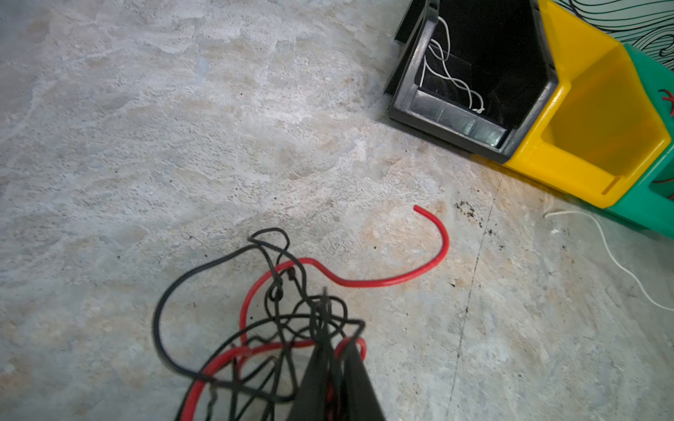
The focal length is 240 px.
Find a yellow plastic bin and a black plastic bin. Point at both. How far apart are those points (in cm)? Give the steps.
Yellow plastic bin: at (597, 136), depth ≈ 25.2 cm
Black plastic bin: at (499, 59), depth ≈ 25.5 cm
Gap across the image ≈ 13.0 cm
Depth gap = 25.5 − 25.2 = 0.3 cm
Straight-line distance = √(gap across the image² + depth gap²) = √(13.0² + 0.3²) = 13.0 cm
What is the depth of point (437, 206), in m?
0.21
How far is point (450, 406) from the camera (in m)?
0.16
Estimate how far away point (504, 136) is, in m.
0.21
